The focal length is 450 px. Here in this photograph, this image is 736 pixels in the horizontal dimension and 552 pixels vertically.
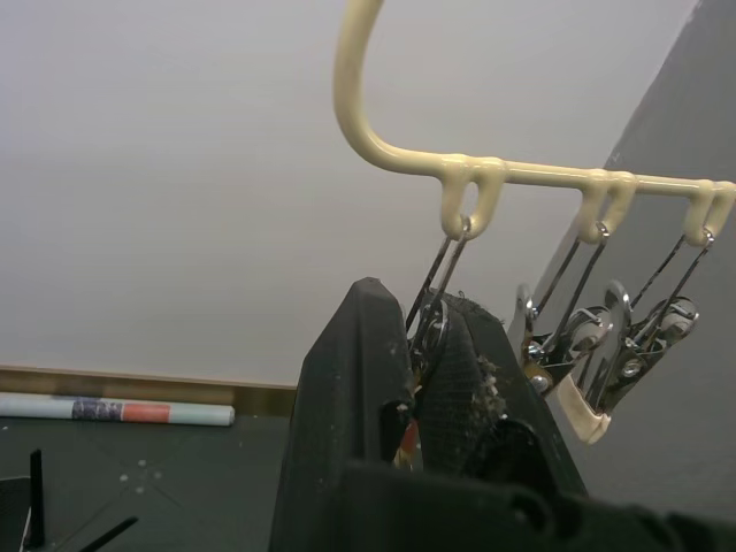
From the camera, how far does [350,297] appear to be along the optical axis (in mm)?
86

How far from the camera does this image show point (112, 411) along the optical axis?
87.7cm

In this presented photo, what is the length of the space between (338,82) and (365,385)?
0.092 metres

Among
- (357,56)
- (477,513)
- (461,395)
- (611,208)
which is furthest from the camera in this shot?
(611,208)

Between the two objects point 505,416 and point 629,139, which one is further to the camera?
point 629,139

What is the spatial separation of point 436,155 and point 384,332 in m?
0.077

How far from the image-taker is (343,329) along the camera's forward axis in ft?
0.252

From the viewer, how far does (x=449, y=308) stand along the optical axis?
0.087m

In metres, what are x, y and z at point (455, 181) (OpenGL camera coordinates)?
(0.026, 0.027, -0.131)

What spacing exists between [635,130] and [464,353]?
34.37 inches

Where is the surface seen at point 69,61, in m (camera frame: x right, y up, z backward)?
(-0.374, 0.268, -0.561)

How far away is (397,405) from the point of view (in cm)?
6.3

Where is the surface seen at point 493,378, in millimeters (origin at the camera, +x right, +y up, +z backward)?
(19, -16, -68)

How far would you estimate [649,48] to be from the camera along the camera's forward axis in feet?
2.321

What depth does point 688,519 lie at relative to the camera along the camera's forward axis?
51 mm

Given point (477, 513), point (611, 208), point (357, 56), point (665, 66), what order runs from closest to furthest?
point (477, 513) < point (357, 56) < point (611, 208) < point (665, 66)

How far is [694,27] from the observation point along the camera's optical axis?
0.682 metres

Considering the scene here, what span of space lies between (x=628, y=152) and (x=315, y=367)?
881mm

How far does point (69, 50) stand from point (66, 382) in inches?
23.48

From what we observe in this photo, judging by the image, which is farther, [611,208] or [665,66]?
[665,66]

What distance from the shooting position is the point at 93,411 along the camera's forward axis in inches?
34.21
